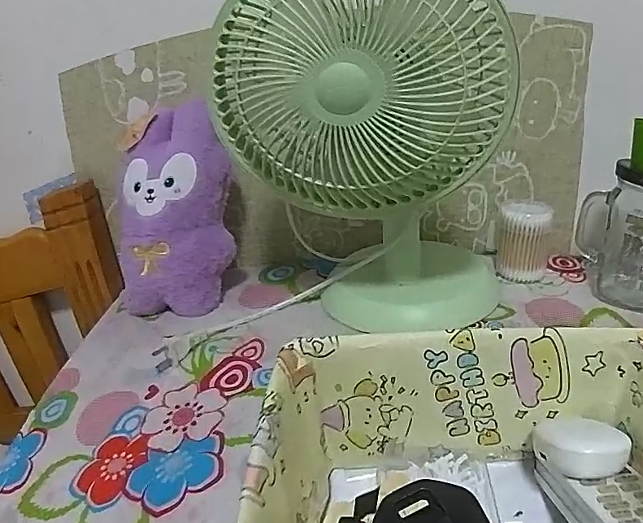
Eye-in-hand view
- nearer to lens (the purple plush toy seen at column 174, row 211 / the white remote control seen at column 625, row 512): the white remote control
- less depth (the green desk fan seen at column 365, row 98 vs the yellow fabric basket seen at column 292, row 455): the yellow fabric basket
- the round white case seen at column 580, row 443 depth value: 20.4 cm
- Euclidean the white remote control seen at column 625, row 512–the round white case seen at column 580, row 443: 4.5 cm
